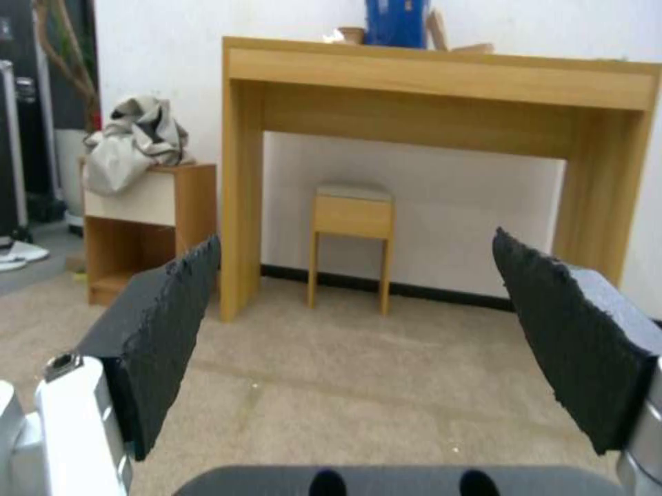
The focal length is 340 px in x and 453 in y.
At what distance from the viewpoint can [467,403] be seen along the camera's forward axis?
3.254ft

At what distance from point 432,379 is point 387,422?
0.847 feet

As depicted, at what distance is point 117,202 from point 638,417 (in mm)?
1452

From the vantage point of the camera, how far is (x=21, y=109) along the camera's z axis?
2.051 metres

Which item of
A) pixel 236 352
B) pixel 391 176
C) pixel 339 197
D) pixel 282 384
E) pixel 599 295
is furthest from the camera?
pixel 391 176

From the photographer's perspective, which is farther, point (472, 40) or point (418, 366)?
point (472, 40)

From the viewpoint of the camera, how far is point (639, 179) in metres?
1.028

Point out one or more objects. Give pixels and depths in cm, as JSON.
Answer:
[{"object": "wooden table", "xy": [442, 75], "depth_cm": 112.9}]

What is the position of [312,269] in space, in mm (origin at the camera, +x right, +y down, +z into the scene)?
(-82, 68, 1468)

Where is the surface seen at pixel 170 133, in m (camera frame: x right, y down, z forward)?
(-0.601, -0.322, 1.249)

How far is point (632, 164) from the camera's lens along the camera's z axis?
1035mm

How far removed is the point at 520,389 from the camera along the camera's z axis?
107.1 cm

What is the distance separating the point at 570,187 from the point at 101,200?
1820 mm

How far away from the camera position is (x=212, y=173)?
1.490 meters

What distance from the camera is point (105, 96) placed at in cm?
177.2

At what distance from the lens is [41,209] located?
2.170 m

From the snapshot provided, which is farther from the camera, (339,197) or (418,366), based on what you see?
(339,197)

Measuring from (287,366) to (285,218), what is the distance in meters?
0.745
